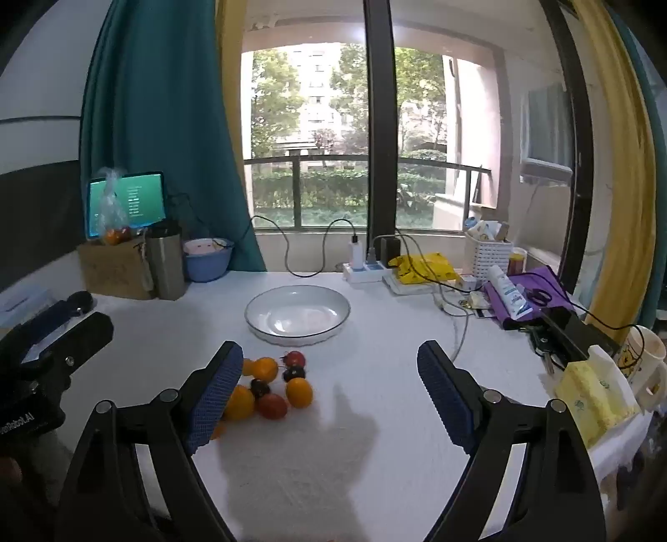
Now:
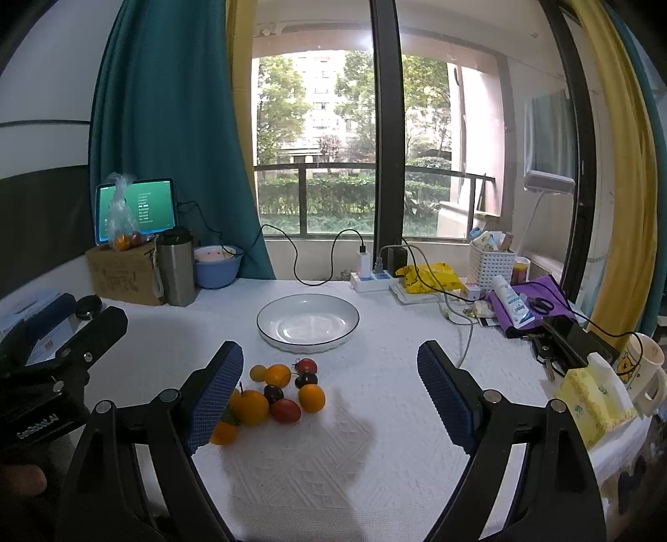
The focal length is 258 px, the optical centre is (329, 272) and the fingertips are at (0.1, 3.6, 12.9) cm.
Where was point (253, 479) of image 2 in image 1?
[238, 477]
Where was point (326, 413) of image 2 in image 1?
[315, 409]
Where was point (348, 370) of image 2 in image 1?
[339, 363]
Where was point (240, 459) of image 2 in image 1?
[226, 456]
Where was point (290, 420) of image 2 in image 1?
[277, 416]
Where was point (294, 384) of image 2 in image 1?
[282, 378]
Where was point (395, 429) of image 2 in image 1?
[392, 425]
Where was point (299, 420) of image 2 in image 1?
[286, 415]
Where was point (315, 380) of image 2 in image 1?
[303, 374]
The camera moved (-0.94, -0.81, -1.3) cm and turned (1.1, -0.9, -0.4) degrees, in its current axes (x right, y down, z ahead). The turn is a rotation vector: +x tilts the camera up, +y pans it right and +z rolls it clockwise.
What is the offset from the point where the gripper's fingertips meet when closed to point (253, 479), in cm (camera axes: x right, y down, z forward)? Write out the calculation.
Same point in image 1: (238, 477)
Lens distortion: too large to triangulate
Depth ≈ 18.2 cm
Right of the camera ≈ -7.4 cm
Down from the camera ≈ 20.2 cm
Offset = (right, down, depth) − fingertips = (-7.4, 20.2, 18.2) − (0.1, 3.6, 12.9) = (-7.5, 16.6, 5.3) cm
Between the fingers? no
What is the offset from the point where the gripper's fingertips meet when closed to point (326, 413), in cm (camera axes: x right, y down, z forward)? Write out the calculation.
Same point in image 1: (315, 409)
Lens distortion: too large to triangulate
Depth ≈ 27.2 cm
Right of the camera ≈ -0.4 cm
Down from the camera ≈ 16.8 cm
Offset = (right, down, depth) − fingertips = (-0.4, 16.8, 27.2) − (0.1, 3.6, 12.9) = (-0.5, 13.2, 14.3) cm
Between the fingers? no
